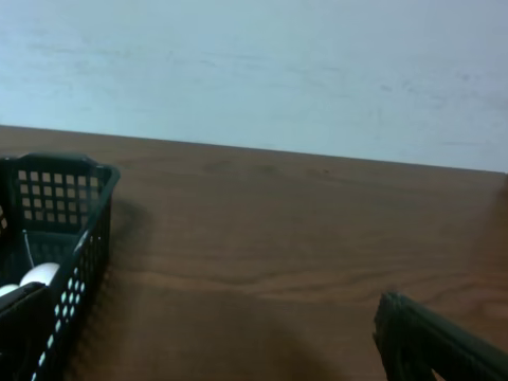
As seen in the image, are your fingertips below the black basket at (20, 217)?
yes
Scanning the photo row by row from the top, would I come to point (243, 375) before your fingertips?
no
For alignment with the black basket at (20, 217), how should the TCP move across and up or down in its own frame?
left: 20.2 centimetres, down: 10.5 centimetres
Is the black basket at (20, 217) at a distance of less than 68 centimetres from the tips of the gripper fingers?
yes
